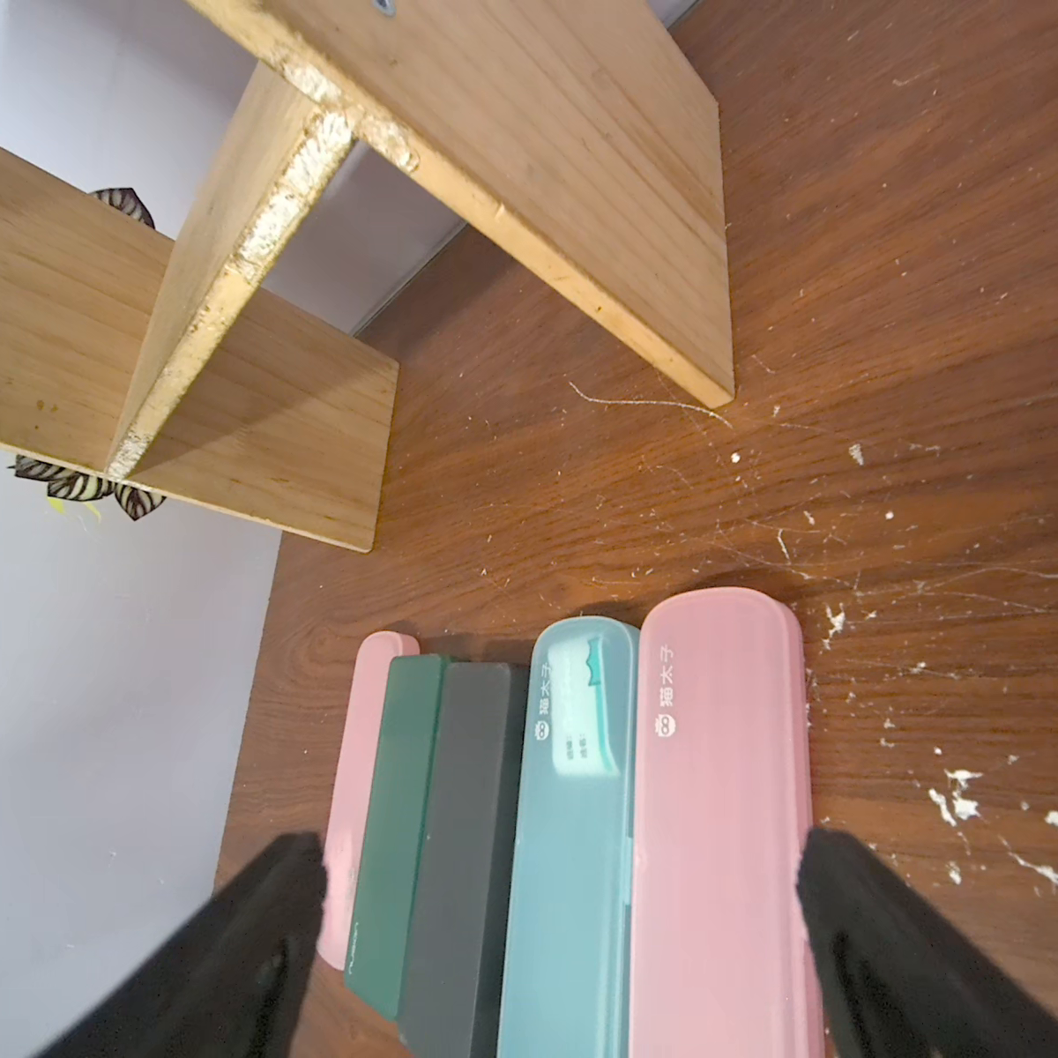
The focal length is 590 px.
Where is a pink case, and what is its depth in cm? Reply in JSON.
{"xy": [724, 982], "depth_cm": 22.6}
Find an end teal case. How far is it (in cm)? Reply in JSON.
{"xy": [571, 875], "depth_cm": 29.1}
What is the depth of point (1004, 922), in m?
0.182
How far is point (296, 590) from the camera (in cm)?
72.0
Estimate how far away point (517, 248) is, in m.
0.220
